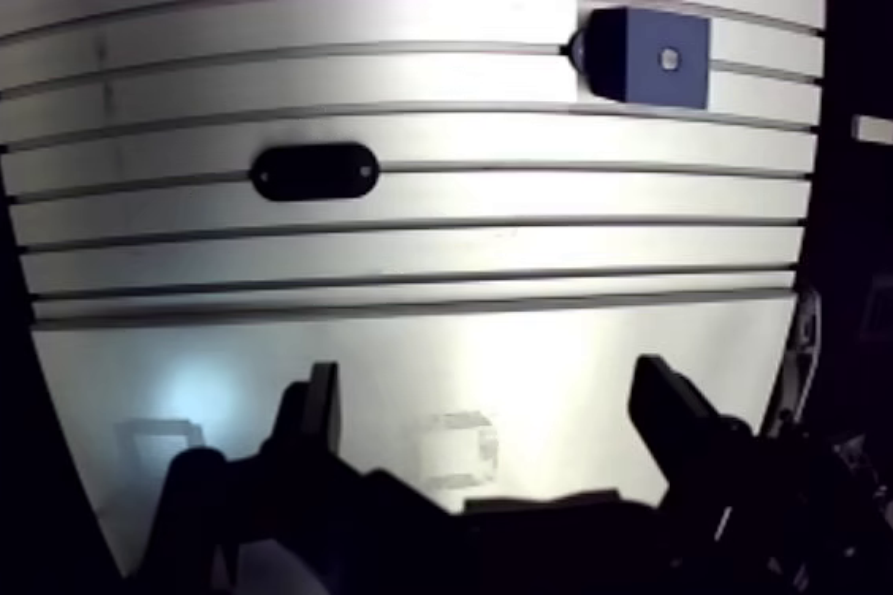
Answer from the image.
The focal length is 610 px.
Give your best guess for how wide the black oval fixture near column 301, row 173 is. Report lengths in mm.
46 millimetres.
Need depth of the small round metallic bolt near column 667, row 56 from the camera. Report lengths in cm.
39.3 centimetres.
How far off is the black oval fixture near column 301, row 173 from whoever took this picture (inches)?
18.7 inches.
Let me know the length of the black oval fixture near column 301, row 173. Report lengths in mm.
106 millimetres.
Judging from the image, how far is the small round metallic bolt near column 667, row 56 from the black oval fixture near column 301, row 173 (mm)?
301 millimetres.
